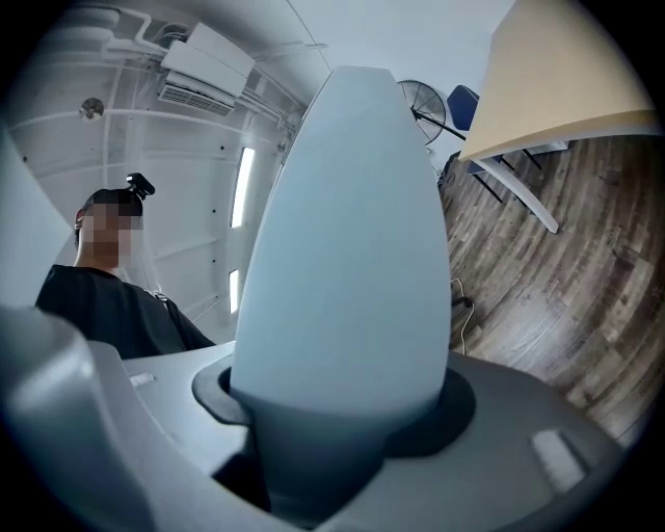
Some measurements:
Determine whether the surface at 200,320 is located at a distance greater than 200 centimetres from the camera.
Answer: Yes.
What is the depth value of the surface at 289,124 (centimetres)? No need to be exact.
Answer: 265 centimetres.
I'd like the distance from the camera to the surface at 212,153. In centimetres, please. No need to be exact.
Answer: 194 centimetres.
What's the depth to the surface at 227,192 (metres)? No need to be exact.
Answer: 2.65 metres.
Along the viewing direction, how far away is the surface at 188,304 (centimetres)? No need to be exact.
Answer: 283 centimetres.
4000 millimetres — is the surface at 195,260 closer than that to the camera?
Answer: Yes.
